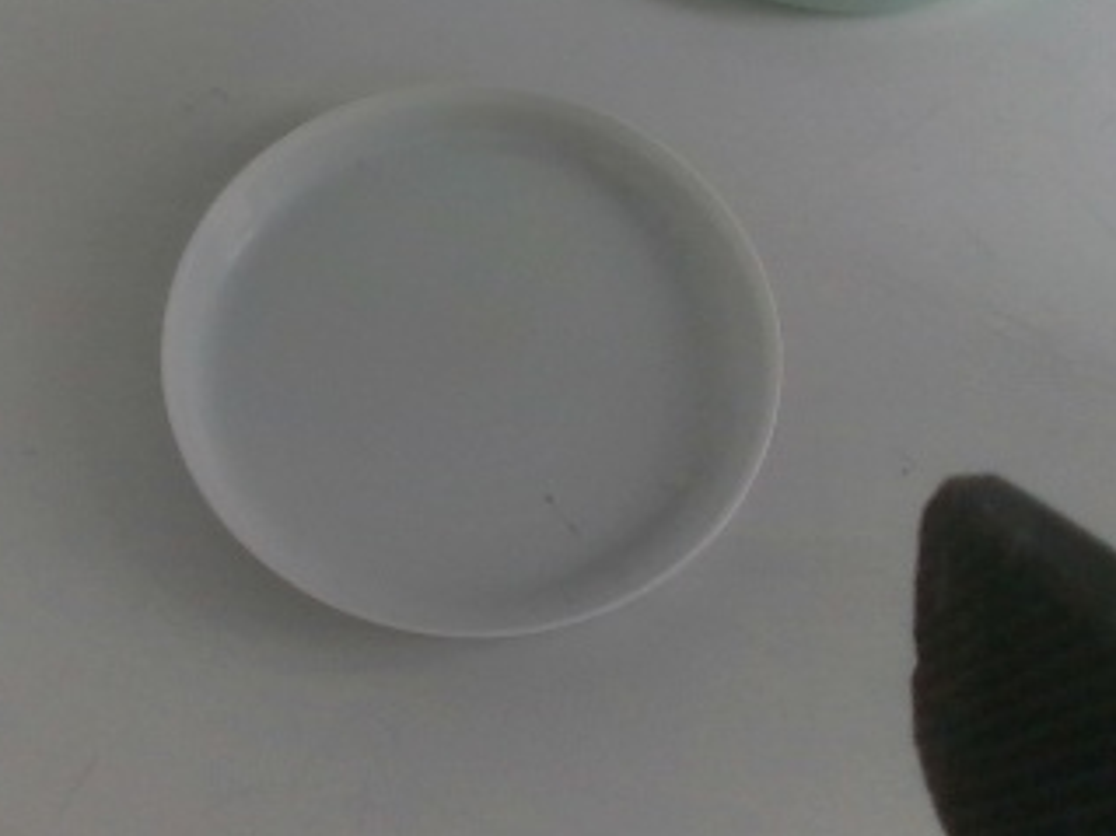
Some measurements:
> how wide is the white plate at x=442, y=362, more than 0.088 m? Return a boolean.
True
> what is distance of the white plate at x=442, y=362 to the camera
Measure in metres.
0.514
